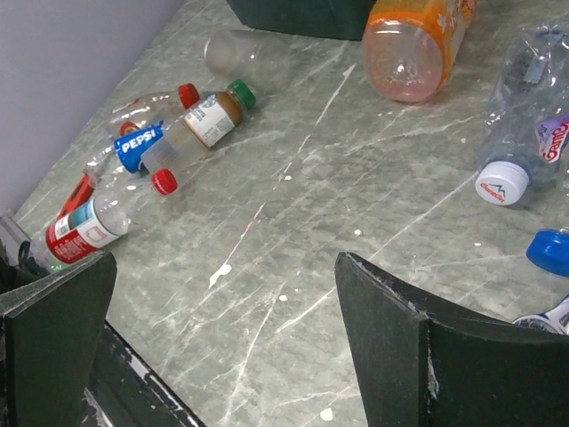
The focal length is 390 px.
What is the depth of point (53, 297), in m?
0.10
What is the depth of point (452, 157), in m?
0.36
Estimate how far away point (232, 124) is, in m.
0.51
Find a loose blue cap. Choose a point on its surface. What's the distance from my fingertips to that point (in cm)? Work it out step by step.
Where the fingertips would meet: pixel (225, 260), depth ≈ 14.9 cm
Loose blue cap: pixel (559, 252), depth ≈ 25.1 cm
Forward = object depth - fingertip depth = 25.1 - 14.9 = 10.2 cm
Right of the fingertips ≈ 21.6 cm
Down from the fingertips ≈ 0.8 cm
Total distance = √(forward² + right² + down²) = √(10.2² + 21.6² + 0.8²) = 23.9 cm
